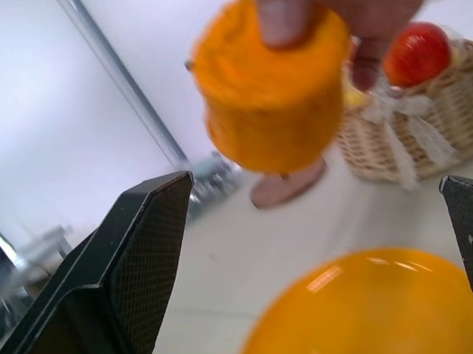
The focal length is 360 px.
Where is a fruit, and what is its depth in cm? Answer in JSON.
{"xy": [273, 100], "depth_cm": 12.0}
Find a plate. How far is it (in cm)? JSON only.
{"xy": [323, 322], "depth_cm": 28.6}
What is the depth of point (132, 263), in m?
0.06
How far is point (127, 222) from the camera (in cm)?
6.8
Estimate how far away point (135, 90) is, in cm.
92.7
